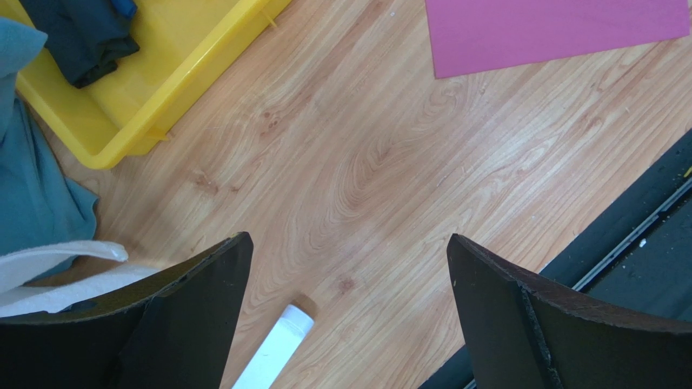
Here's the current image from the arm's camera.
At what distance from the camera does the napkin located at (555,32) appear?
about 29.3 centimeters
At what distance from the camera does the spot at (577,72) appear?
about 29.3 centimeters
At what distance from the camera does the spot at (3,250) appear?
about 35.6 centimeters
At what distance from the camera does the spot at (283,136) appear?
about 33.1 centimeters
At what distance from the camera does the spot at (669,75) appear?
about 28.4 centimeters
At what distance from the camera does the spot at (181,353) appear?
about 8.9 centimeters
Find the distance between the spot at (390,21) and the camera.
about 31.1 centimeters
What distance separates the spot at (181,353) from the napkin located at (555,32)?
about 34.6 centimeters
